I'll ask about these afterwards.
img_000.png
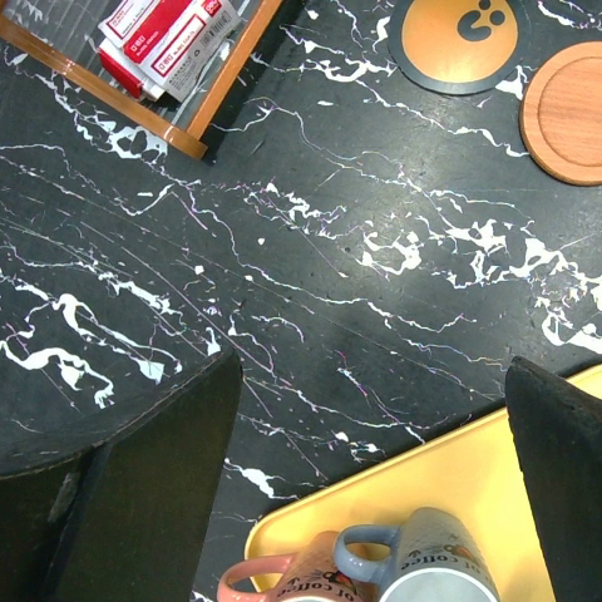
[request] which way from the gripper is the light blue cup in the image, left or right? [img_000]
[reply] Right
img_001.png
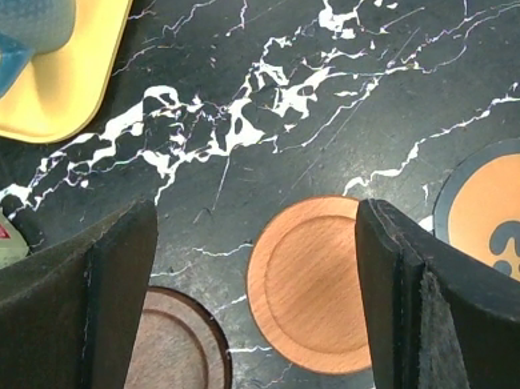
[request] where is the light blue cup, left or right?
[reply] Left
